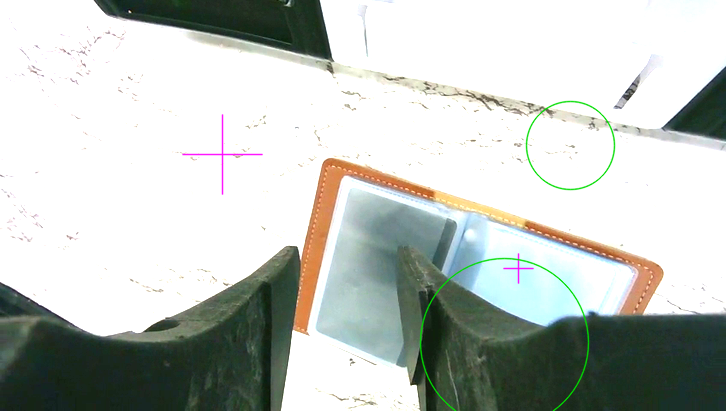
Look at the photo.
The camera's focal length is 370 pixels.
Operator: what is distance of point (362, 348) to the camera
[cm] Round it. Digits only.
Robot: 21
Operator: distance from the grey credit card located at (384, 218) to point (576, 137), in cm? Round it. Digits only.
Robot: 9
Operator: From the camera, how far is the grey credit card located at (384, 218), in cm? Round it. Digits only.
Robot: 19
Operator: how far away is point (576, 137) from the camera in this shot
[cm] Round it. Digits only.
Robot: 16
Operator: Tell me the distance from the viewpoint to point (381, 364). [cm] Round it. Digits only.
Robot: 21
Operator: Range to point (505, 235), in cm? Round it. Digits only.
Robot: 17
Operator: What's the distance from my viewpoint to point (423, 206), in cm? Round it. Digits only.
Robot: 18
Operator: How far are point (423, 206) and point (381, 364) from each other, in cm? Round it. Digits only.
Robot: 9
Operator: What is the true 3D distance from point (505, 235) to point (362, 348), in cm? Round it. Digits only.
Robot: 10
